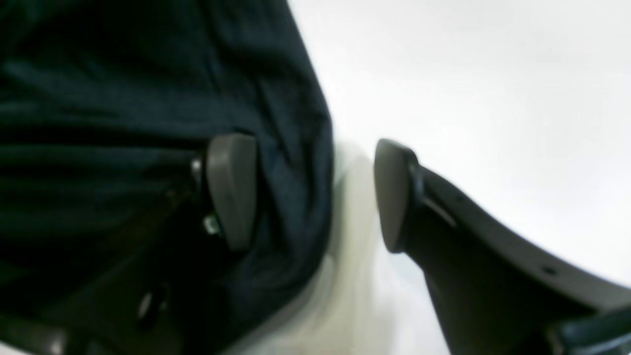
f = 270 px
Input: Roughly how far is the t-shirt at column 122, row 123 from the spot at column 523, row 304 in the actual scene?
Options: 12.9 in | 8.4 in | 5.5 in
Output: 5.5 in
Input: Which is nearest the camera out of the t-shirt at column 122, row 123 and the spot at column 427, row 120?
Options: the t-shirt at column 122, row 123 | the spot at column 427, row 120
Output: the t-shirt at column 122, row 123
Input: Tell me the distance between the spot at column 390, row 123 and the spot at column 340, row 188.
Options: 1.6 in | 3.2 in
Output: 1.6 in
Input: Okay, how far behind the spot at column 523, row 304 does the spot at column 473, row 40 sit?
Options: 1.9 in | 3.5 in
Output: 3.5 in
Input: Not the pixel distance, the real one: how far is the spot at column 427, row 120 from the spot at column 151, row 234?
Options: 4.8 in | 8.8 in | 29.7 in | 16.2 in
Output: 4.8 in
